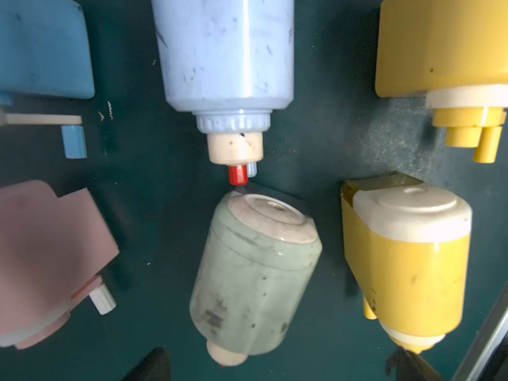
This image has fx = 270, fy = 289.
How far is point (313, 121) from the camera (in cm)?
18.3
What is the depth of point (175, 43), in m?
0.095
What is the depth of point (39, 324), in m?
0.140
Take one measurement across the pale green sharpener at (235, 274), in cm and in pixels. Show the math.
Actual size: about 5.0 cm
Edges: (200, 260), (299, 302)
Size in pixels = sqrt((299 - 200)^2 + (302 - 260)^2) = 108 px
